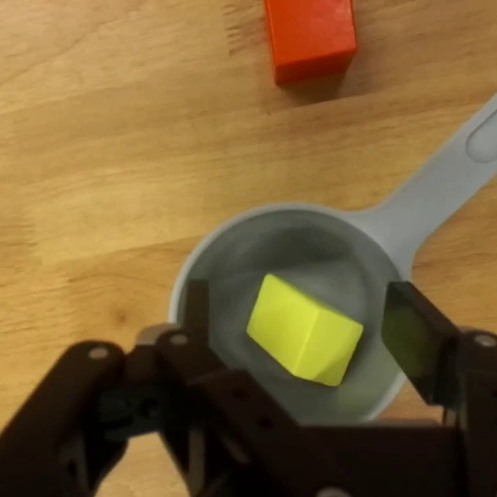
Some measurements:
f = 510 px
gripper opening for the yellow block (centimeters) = 2.8
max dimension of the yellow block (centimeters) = 4.0
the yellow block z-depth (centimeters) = 18.0
